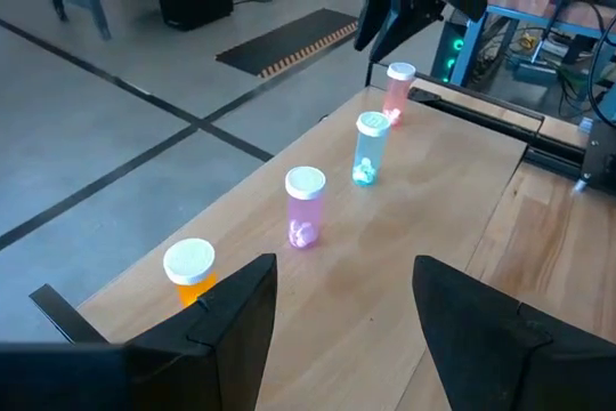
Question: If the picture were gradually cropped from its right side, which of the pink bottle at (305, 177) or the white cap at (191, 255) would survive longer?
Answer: the white cap

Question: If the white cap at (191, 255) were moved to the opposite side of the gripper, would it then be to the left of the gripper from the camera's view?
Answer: no

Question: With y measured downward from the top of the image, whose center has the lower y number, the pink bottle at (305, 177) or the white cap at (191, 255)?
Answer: the pink bottle

